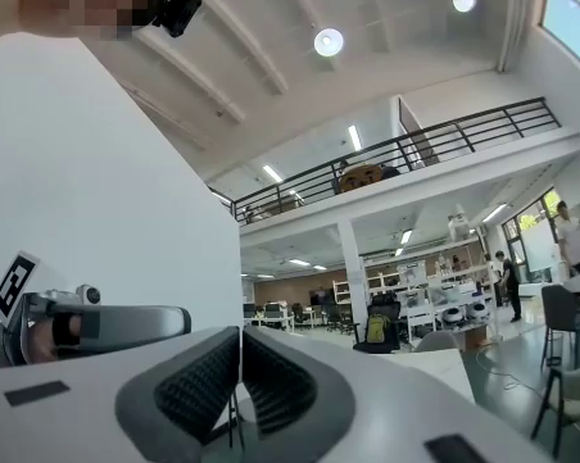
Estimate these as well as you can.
the spot at (235, 264) depth value: 1.9 meters
viewer distance to the spot at (232, 154): 5.2 meters
distance between the spot at (392, 311) and the spot at (199, 325): 2.5 meters
